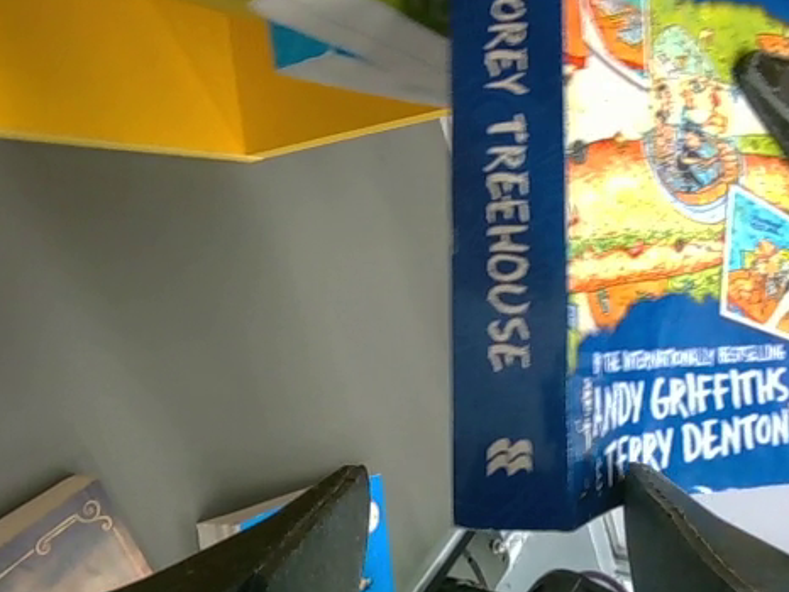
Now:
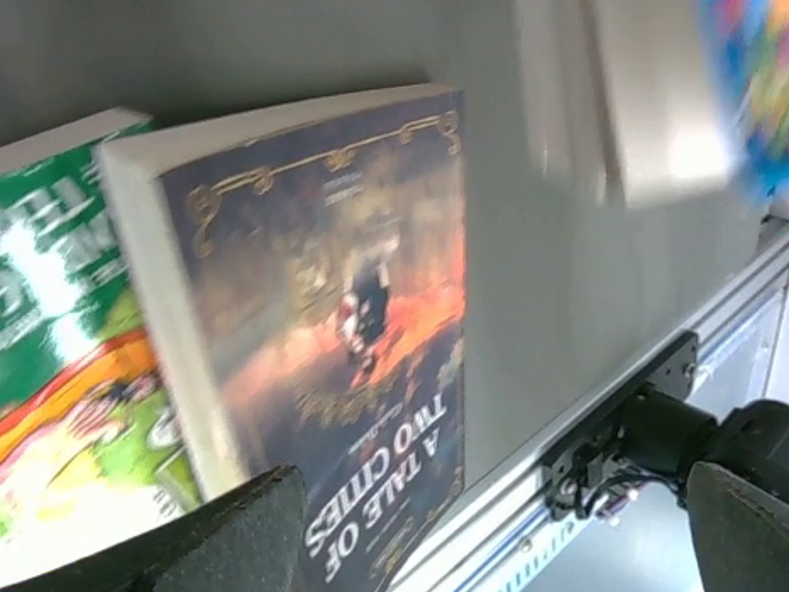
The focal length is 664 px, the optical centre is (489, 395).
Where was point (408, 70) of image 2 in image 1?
[46, 474]
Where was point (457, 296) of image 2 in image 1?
out of view
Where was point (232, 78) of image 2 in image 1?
out of view
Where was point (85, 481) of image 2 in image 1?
out of view
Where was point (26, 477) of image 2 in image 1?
out of view
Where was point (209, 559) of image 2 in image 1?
on the gripper
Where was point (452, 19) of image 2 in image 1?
[80, 417]
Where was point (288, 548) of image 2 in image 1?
on the gripper
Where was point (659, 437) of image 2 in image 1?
out of view
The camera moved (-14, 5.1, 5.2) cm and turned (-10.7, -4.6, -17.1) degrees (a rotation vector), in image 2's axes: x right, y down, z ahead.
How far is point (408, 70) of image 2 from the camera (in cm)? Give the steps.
Same point in image 1: (46, 474)
Lens distortion: small
With the camera's turn undone = (46, 474) rotated by (10.7, 4.6, 17.1) degrees = (128, 229)
Shift in x = 128 − 408 = -280 px
Pixels from centre = 128 − 489 = -361 px
Depth = (focal length × move right − pixels from centre × move ahead) ÷ shift = (664 × (-14) − (-361) × 5.2) ÷ (-280) = (-9296 − (-1877.2)) ÷ (-280) = -7418.8 ÷ (-280) = 26.5 cm
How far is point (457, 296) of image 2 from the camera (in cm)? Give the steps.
Same point in image 1: out of view, so can't triangulate
Depth by eye ≈ 30.3 cm
